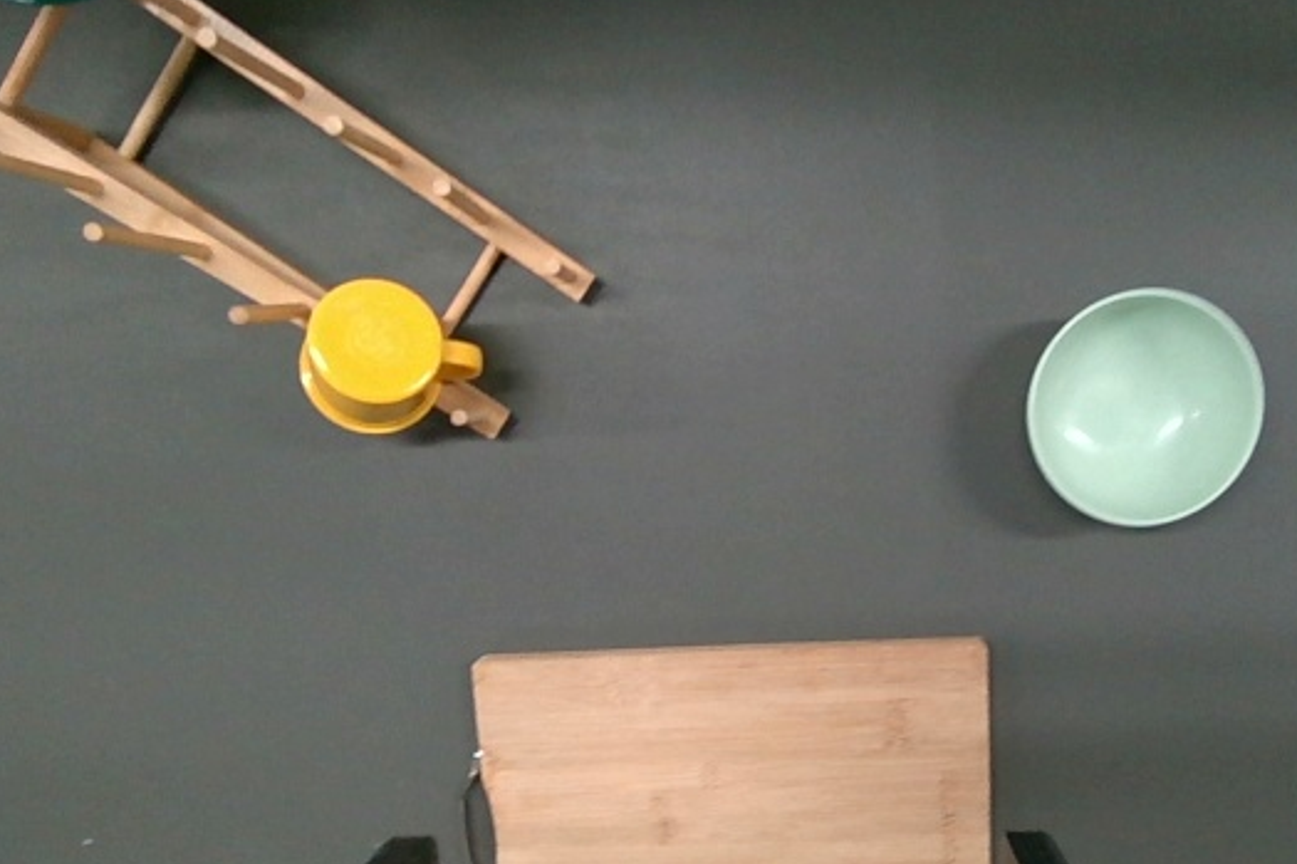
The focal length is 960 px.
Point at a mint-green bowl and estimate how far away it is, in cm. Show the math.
Location: (1149, 399)
Edges: (1146, 290), (1146, 526)
Size in pixels = 526 - 290 = 236 px
Physical size ≈ 13.7 cm
Depth = focal length * physical size / size in pixels = 960 * 13.7 / 236 = 55.7 cm
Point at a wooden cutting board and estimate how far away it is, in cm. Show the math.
Location: (723, 818)
Edges: (496, 829), (988, 811)
Size in pixels = sqrt((988 - 496)^2 + (829 - 811)^2) = 492 px
Physical size ≈ 32.5 cm
Depth = focal length * physical size / size in pixels = 960 * 32.5 / 492 = 63.4 cm
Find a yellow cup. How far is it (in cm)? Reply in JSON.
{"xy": [377, 360], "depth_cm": 49.8}
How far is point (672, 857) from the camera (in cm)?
63.5
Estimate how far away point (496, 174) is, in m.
0.588
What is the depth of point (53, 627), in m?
0.631
